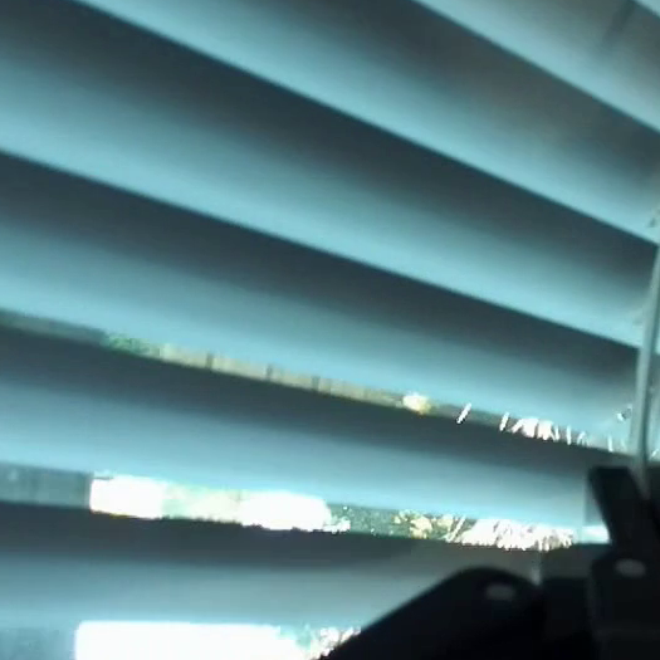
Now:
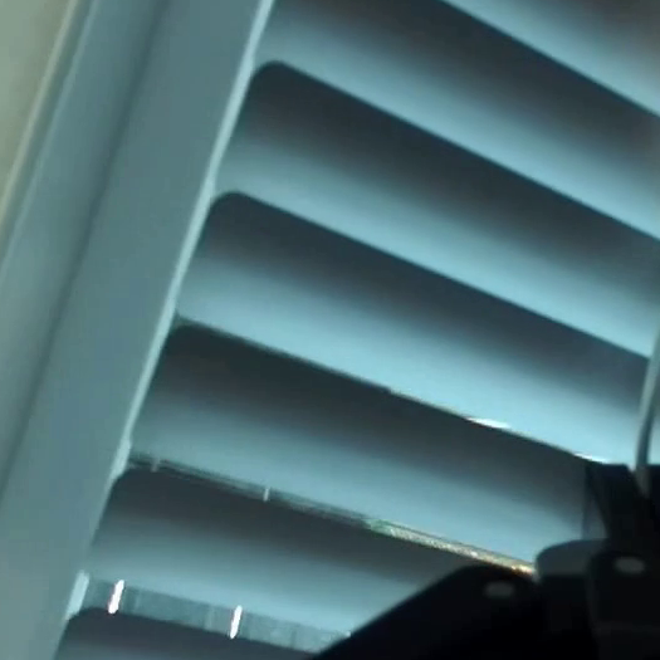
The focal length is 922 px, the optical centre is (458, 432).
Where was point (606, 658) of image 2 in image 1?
on the gripper
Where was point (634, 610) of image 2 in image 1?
on the gripper
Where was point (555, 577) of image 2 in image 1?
on the gripper
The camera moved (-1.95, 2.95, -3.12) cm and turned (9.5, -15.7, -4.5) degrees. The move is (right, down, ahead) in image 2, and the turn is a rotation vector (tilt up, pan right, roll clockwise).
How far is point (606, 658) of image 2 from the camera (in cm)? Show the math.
In image 1: it moves with the camera, so can't triangulate
Estimated depth ≈ 9.9 cm
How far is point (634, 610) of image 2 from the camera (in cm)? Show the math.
In image 1: it moves with the camera, so can't triangulate
Estimated depth ≈ 11.7 cm
